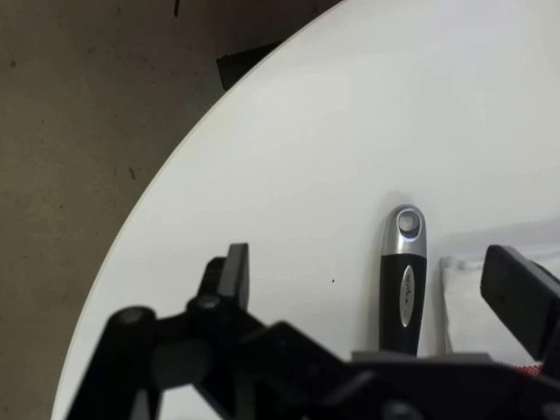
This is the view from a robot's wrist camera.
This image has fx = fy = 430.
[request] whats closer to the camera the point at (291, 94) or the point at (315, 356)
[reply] The point at (315, 356).
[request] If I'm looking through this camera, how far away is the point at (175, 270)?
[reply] 31.1 cm.
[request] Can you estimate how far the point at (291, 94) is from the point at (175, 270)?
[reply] 15.1 cm.
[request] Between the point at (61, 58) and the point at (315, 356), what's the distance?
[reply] 125.9 cm.
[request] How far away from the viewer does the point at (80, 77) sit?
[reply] 112.0 cm.
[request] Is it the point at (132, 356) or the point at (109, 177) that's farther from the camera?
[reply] The point at (109, 177).
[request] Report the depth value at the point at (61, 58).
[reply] 112.4 cm.
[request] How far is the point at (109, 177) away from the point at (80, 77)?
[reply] 27.0 cm.
